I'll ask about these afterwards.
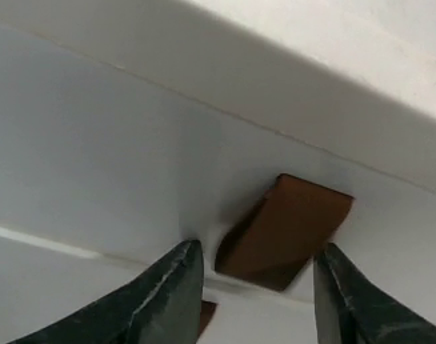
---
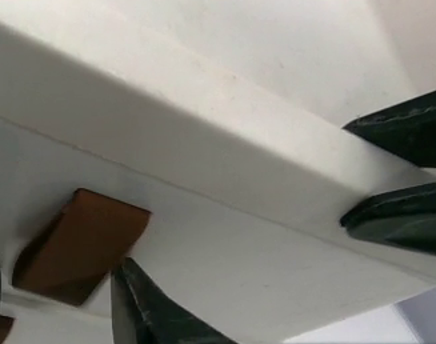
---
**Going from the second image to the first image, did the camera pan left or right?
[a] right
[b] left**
[b]

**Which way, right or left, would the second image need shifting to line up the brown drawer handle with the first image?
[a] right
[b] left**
[a]

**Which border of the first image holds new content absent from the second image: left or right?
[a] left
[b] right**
[a]

